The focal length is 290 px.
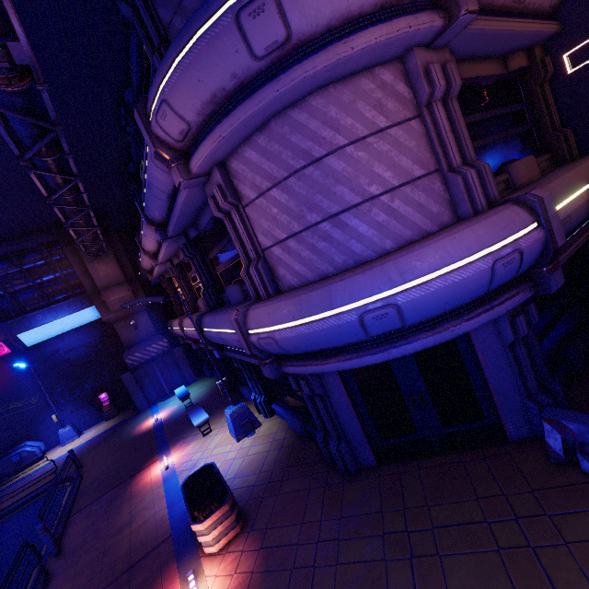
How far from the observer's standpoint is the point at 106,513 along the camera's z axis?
32.3 feet

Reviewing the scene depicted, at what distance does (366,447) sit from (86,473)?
45.9 ft

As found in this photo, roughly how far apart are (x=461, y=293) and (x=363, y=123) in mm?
3268

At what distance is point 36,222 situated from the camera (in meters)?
16.2

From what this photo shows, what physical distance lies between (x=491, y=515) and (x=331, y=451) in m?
3.25

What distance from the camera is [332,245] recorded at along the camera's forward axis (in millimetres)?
5461

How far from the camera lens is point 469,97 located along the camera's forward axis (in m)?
6.52

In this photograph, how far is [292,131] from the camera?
518cm

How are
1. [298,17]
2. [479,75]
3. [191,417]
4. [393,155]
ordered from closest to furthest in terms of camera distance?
[298,17], [393,155], [479,75], [191,417]

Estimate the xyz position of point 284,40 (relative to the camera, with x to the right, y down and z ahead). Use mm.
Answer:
(-142, -3713, 4312)

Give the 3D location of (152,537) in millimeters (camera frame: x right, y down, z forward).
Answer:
(-3812, 6501, 7895)

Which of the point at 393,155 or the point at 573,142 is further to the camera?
the point at 573,142

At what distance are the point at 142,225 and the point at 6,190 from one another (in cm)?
604

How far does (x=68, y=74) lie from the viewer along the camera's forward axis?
334 inches

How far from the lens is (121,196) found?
17594 millimetres

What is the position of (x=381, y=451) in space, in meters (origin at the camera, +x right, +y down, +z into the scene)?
(2.05, 3.71, 6.96)

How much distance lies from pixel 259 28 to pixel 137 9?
14.2 ft

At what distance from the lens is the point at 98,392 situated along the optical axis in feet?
70.5

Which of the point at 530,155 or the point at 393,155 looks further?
the point at 530,155

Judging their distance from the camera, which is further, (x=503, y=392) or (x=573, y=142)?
(x=573, y=142)

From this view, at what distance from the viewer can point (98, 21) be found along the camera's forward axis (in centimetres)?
745

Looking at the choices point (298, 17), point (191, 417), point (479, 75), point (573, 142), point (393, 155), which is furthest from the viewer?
point (191, 417)

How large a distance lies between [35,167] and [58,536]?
12.0 meters
